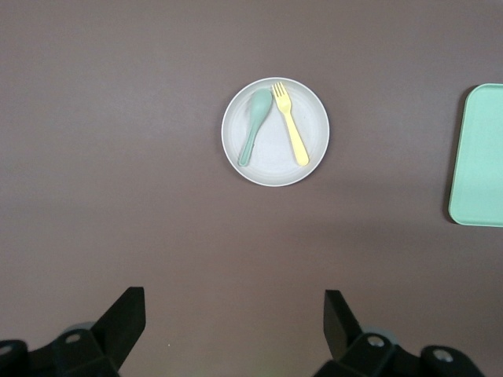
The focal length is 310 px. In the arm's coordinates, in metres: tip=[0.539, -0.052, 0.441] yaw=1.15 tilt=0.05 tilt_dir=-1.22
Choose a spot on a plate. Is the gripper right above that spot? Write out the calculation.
Plate: at (273, 168)
Spot straight below the gripper: (257, 195)
Gap right in the picture: about 0.031 m
Gap up in the picture: about 0.052 m
Picture right, in the arm's axes = (cos(yaw), sin(yaw)) = (cos(1.15), sin(1.15)) = (0.408, 0.913)
Picture up, in the arm's axes = (-sin(yaw), cos(yaw)) = (-0.913, 0.408)
Move = gap right * picture right + gap up * picture up = 0.031 * (0.408, 0.913) + 0.052 * (-0.913, 0.408) = (-0.035, 0.050) m
Goal = tip + move = (0.539, -0.052) + (-0.035, 0.050) = (0.504, -0.002) m
Distance to move = sqrt((-0.035)^2 + 0.050^2) = 0.061 m
Lined up (within 0.02 m)? 0.061 >= 0.02, so no
